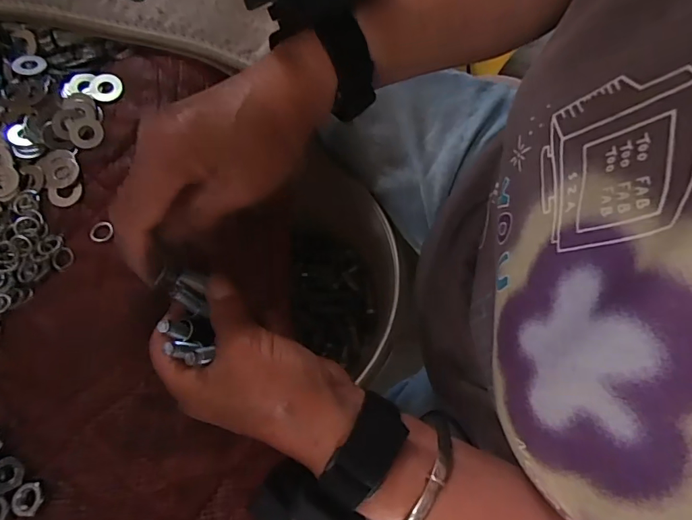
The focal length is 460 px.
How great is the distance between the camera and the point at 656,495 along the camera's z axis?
5.88 inches

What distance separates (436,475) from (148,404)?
0.171 m

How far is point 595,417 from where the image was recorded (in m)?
0.167

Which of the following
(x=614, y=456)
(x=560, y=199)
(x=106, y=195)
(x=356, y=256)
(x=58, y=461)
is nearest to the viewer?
(x=614, y=456)

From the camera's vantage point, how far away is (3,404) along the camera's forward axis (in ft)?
0.833

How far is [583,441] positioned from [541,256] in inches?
2.92

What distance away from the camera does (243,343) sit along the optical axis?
237mm

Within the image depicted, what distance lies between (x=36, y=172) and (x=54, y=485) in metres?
0.192

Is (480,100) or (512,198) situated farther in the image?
(480,100)

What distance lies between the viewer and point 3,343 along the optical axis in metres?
0.266

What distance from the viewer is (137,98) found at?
0.316 m

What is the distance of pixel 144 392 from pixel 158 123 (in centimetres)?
15.7

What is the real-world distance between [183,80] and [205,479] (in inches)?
10.40

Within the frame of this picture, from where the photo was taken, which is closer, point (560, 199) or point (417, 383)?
point (560, 199)

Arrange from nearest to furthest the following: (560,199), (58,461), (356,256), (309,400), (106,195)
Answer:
(560,199) → (309,400) → (58,461) → (106,195) → (356,256)

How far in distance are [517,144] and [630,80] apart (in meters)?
0.056

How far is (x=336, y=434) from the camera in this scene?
0.219 metres

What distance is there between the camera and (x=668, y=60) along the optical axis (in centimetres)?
16.0

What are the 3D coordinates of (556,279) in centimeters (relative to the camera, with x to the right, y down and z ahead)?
(8.7, 0.8, 18.8)

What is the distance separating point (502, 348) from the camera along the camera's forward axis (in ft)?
0.687

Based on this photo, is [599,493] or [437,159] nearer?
[599,493]

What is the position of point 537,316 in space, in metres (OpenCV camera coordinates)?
(0.081, 0.024, 0.192)

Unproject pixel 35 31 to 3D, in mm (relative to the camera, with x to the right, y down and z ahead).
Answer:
(-223, -164, 328)
